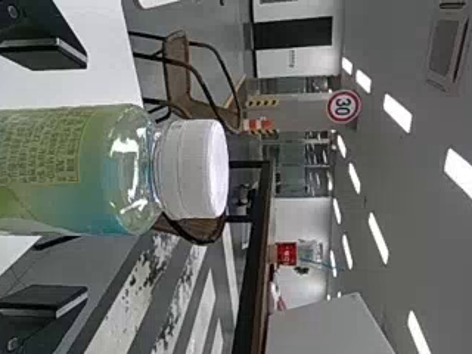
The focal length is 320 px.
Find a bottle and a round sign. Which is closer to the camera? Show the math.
Bottle: at (81, 171), depth ≈ 10.9 cm
Round sign: at (344, 102), depth ≈ 444.8 cm
Compare the depths: 10.9 < 444.8
Closer: bottle
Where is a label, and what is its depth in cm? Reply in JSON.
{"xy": [25, 140], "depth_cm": 11.4}
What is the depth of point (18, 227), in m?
0.124
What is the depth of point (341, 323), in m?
0.732
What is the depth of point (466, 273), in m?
3.062
